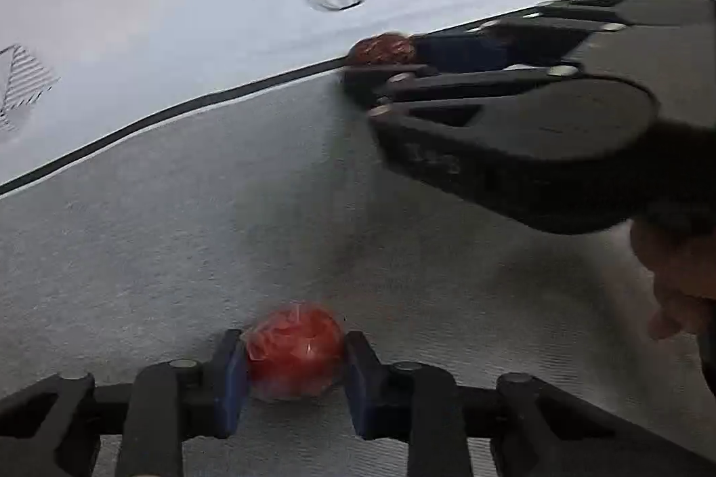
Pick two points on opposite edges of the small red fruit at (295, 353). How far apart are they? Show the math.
Physical size ≈ 2.7 cm
Opposite edges: (290, 306), (300, 398)
Size in the image = √((300 - 290)² + (398 - 306)²) = 93 px
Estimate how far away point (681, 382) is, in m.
0.15
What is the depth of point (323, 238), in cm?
18.4
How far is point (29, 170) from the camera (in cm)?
19.1
